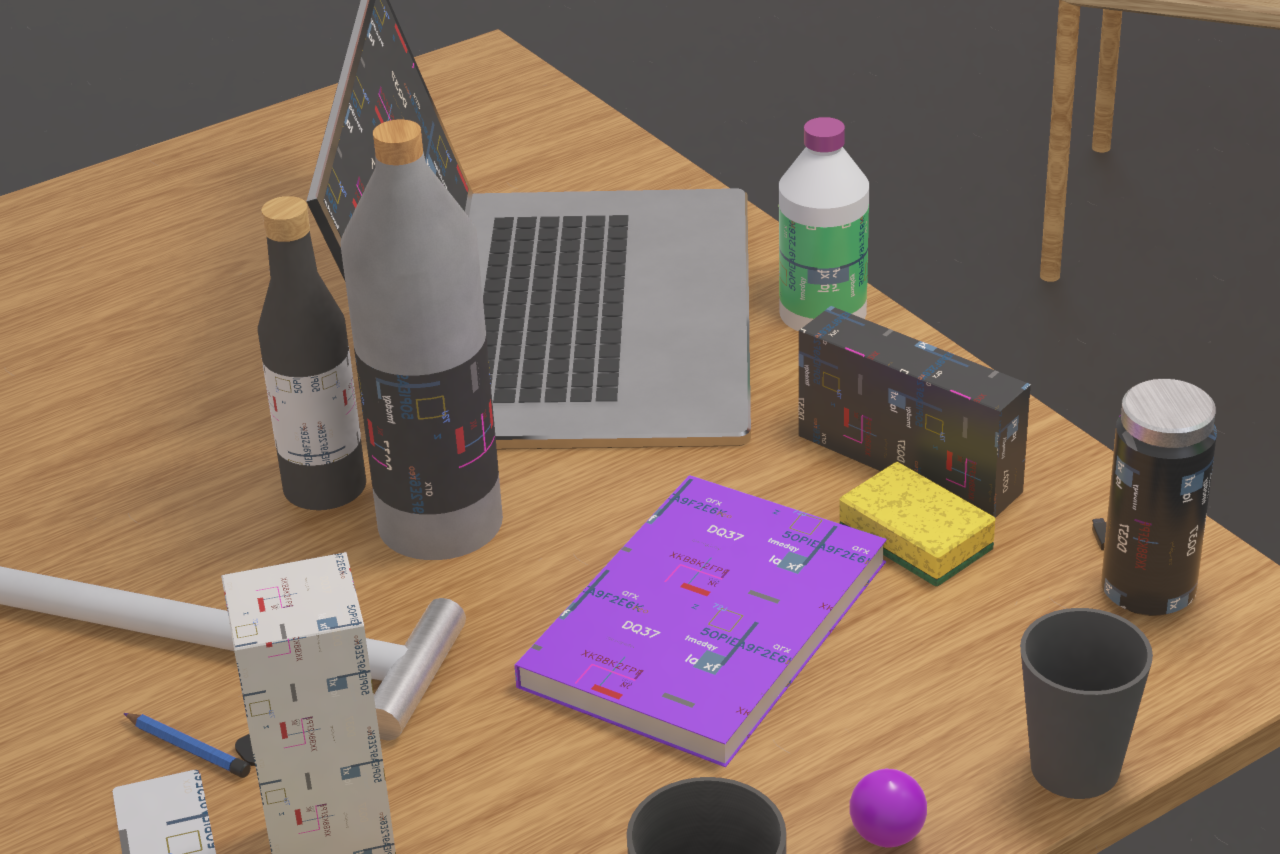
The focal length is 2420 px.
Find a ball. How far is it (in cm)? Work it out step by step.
Location: (888, 808)
Endpoints: (850, 808), (926, 808)
Apparent size = 926 - 850 = 76 px
Actual size ≈ 4.4 cm
Distance from the camera = focal length × actual size / apparent size = 2420 × 4.4 / 76 = 140.1 cm
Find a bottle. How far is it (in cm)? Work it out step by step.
Location: (421, 356)
Endpoints: (354, 345), (485, 333)
Apparent size = √((485 - 354)² + (345 - 333)²) = 132 px
Actual size ≈ 8.6 cm
Distance from the camera = focal length × actual size / apparent size = 2420 × 8.6 / 132 = 157.7 cm
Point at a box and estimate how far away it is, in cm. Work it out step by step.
Location: (310, 707)
Endpoints: (248, 724), (374, 702)
Apparent size = √((374 - 248)² + (724 - 702)²) = 128 px
Actual size ≈ 7.0 cm
Distance from the camera = focal length × actual size / apparent size = 2420 × 7.0 / 128 = 132.3 cm
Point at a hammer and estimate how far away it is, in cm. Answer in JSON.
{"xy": [212, 630], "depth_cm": 157.9}
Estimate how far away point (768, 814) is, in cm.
135.7
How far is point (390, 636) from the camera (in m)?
1.60
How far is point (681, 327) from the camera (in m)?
1.86
